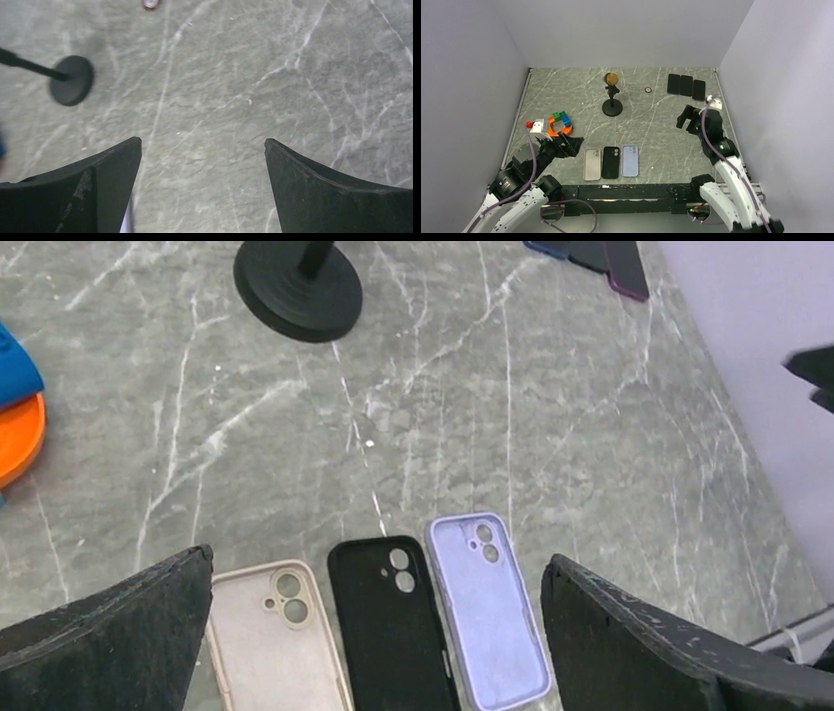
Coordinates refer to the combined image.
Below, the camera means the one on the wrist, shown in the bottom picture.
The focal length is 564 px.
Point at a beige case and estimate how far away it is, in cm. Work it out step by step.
Position in the image: (282, 684)
Edges: (223, 702), (345, 673)
Span in pixels = sqrt((345 - 223)^2 + (702 - 673)^2) = 125 px
Real span ≈ 7.9 cm
Distance = focal length * real span / span in pixels = 564 * 7.9 / 125 = 35.6 cm
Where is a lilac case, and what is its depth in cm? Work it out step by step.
Position in the image: (488, 611)
Edges: (463, 514), (516, 707)
Span in pixels = sqrt((516 - 463)^2 + (707 - 514)^2) = 200 px
Real span ≈ 15.5 cm
Distance = focal length * real span / span in pixels = 564 * 15.5 / 200 = 43.7 cm
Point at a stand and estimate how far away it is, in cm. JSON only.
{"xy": [298, 299], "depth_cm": 44.7}
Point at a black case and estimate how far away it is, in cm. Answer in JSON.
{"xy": [395, 648], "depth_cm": 39.4}
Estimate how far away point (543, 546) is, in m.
0.503
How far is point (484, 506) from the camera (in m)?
0.485
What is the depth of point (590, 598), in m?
0.111
